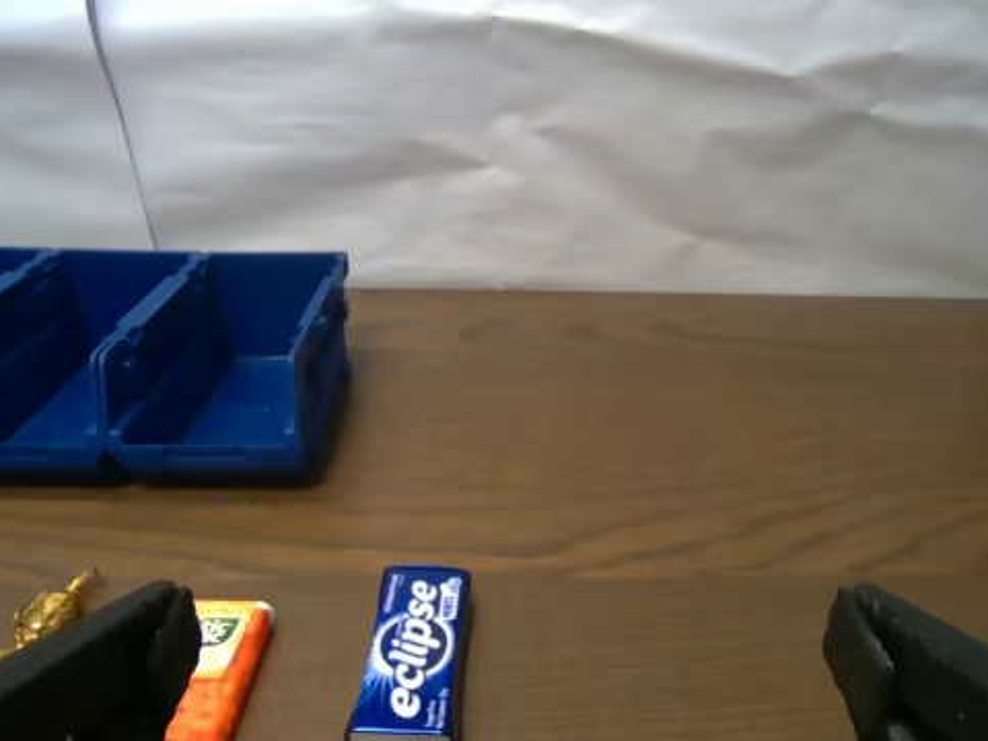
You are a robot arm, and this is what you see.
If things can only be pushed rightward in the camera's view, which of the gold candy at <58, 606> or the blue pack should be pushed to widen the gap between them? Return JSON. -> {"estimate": "the blue pack"}
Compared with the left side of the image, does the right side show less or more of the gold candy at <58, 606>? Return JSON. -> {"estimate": "less"}
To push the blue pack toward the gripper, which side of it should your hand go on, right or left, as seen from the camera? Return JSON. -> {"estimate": "left"}
